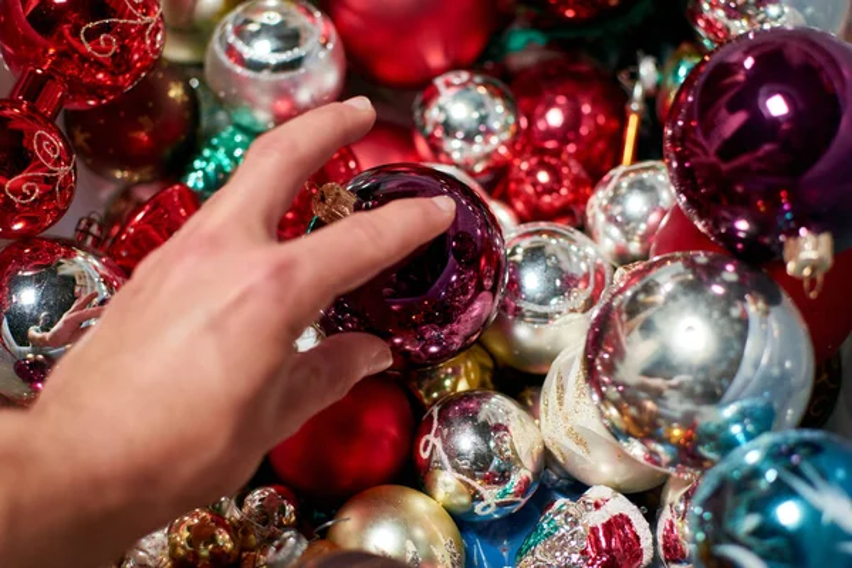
Measured along its longest side, the small silver ball located at [545, 296] is about 5.9 centimetres.
Side to side, the width of the purple glass ornament located at [428, 276] is about 6.7 centimetres.
The width across the large silver bauble located at [697, 358] works out to 7.0 centimetres.
Between the large silver bauble located at [697, 358] and the red ornament located at [350, 443], the one closer to the camera is the large silver bauble.
The maximum extent of the red ornament located at [350, 443] is roughly 5.6 centimetres.
